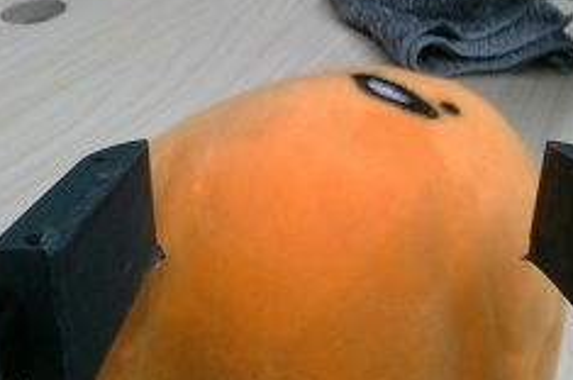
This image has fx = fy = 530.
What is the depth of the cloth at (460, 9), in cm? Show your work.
Actual size ≈ 14.8 cm
Edge pixels: (339, 18), (550, 4)
Size in the image = √((550 - 339)² + (18 - 4)²) = 211 px
Depth = focal length × actual size / size in the image = 530 × 14.8 / 211 = 37.2 cm
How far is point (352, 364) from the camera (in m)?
0.101
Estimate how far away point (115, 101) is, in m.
0.323
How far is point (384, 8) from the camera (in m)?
0.376
